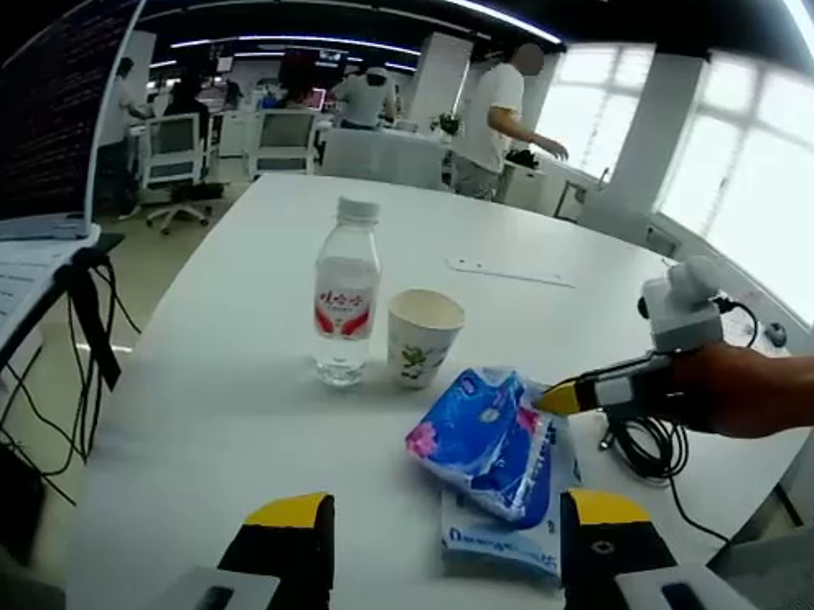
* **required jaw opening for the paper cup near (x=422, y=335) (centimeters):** 6
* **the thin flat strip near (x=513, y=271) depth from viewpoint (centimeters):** 67
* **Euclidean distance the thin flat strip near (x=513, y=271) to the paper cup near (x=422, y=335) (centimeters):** 42
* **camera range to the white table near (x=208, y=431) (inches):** 9
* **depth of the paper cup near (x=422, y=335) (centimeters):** 30
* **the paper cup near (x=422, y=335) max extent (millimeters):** 96
